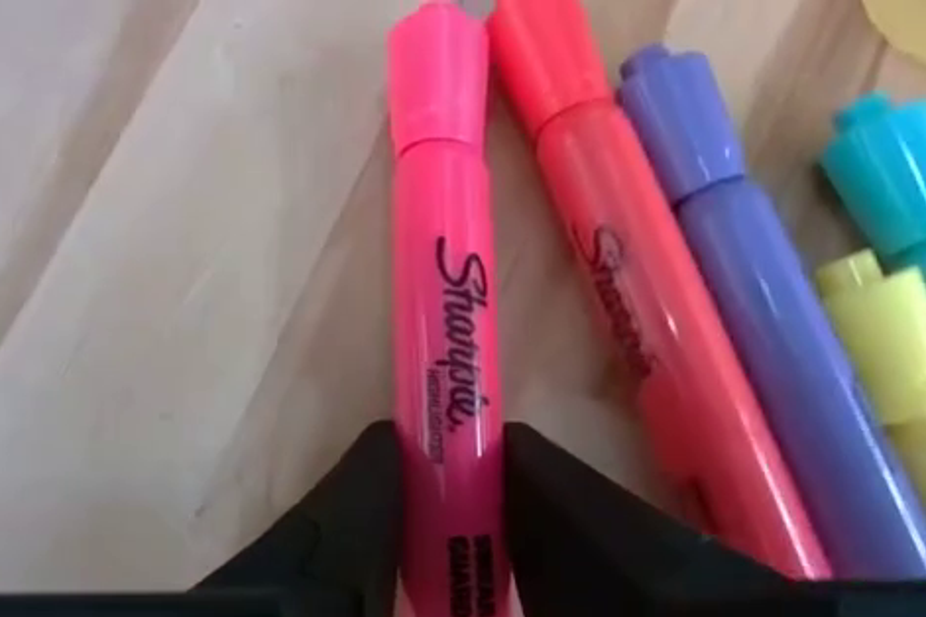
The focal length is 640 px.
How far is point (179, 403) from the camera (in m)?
0.11
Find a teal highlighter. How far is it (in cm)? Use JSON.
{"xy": [895, 169], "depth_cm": 11.0}
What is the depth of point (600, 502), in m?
0.08
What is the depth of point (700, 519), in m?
0.10
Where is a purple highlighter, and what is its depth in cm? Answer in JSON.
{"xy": [856, 488], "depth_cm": 9.9}
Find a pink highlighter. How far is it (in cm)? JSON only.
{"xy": [449, 405], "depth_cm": 9.3}
